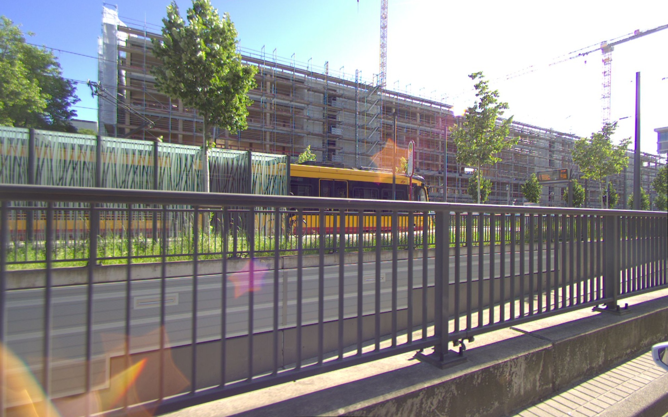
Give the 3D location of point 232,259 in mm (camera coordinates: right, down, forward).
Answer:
(-2170, 972, 7143)

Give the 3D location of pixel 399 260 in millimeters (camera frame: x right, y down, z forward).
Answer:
(1710, 1288, 9269)

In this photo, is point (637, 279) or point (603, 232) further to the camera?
point (637, 279)

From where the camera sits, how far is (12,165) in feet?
24.0

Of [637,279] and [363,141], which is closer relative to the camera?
[637,279]

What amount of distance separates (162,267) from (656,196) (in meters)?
82.2

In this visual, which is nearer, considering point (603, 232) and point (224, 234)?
point (603, 232)

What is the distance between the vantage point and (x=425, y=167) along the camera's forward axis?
60.8 m

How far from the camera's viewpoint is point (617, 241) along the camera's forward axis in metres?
3.62

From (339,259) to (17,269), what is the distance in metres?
5.98

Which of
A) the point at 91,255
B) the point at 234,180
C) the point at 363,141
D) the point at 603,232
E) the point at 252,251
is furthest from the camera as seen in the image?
the point at 363,141

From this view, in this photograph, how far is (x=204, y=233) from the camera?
8.06m

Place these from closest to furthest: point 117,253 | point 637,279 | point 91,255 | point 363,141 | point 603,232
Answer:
point 603,232 → point 637,279 → point 91,255 → point 117,253 → point 363,141

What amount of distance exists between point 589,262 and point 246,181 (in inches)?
329

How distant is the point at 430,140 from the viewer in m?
70.5

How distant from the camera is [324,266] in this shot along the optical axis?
813 centimetres

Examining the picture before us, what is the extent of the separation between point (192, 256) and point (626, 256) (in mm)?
7184

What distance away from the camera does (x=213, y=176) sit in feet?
31.2

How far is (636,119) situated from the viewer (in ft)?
68.8

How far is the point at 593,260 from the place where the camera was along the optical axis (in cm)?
340

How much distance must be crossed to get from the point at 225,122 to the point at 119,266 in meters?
4.07

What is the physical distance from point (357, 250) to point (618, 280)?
5.71 meters

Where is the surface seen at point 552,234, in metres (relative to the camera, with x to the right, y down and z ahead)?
(1.88, 0.19, 2.99)
